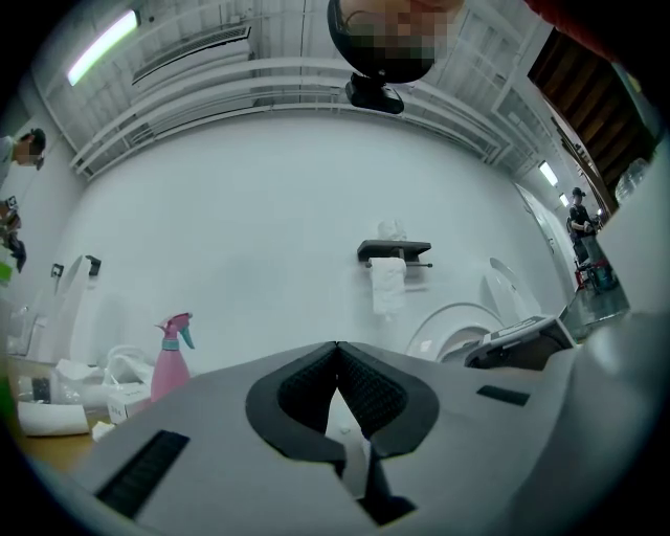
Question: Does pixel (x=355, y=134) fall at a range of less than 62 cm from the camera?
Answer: no

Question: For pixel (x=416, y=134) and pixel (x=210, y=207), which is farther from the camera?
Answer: pixel (x=416, y=134)

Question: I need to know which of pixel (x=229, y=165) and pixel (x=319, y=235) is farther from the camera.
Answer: pixel (x=229, y=165)

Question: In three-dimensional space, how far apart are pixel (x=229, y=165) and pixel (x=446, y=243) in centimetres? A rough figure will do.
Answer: 139 cm

